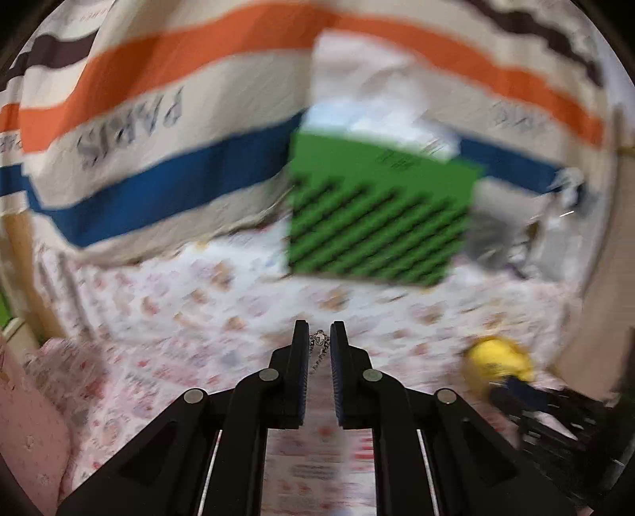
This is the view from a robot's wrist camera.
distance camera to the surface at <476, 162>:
28.7 cm.
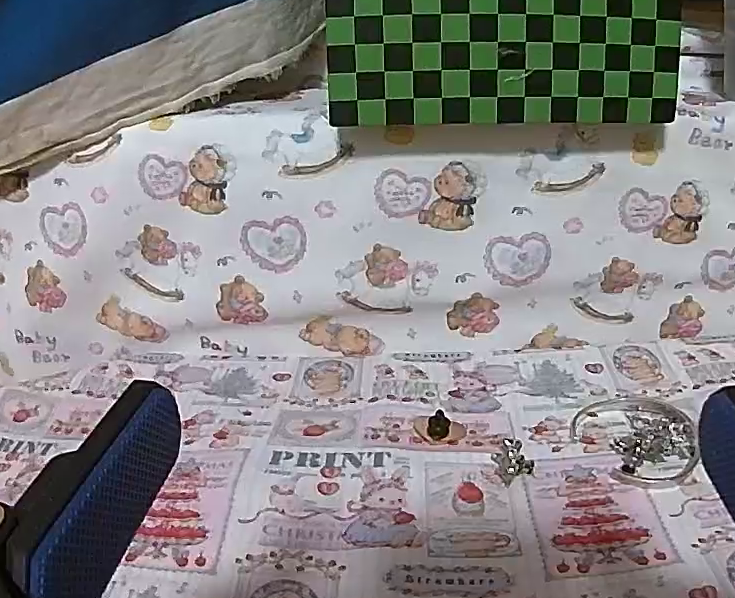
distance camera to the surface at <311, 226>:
32.4 cm.
